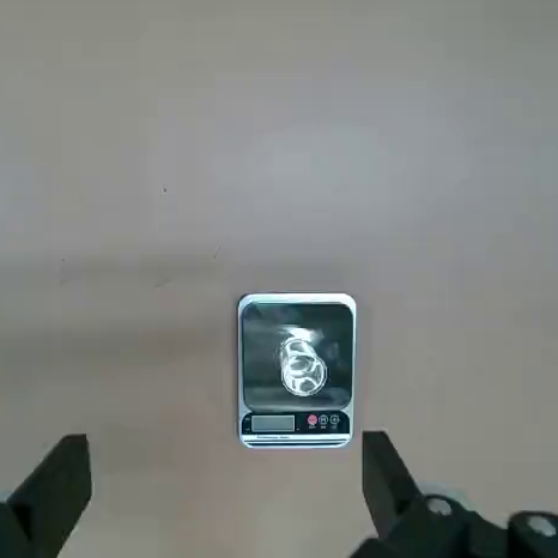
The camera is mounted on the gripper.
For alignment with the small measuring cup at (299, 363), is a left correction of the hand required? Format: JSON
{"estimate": false}

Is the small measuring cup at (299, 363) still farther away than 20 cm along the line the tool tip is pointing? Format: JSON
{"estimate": true}

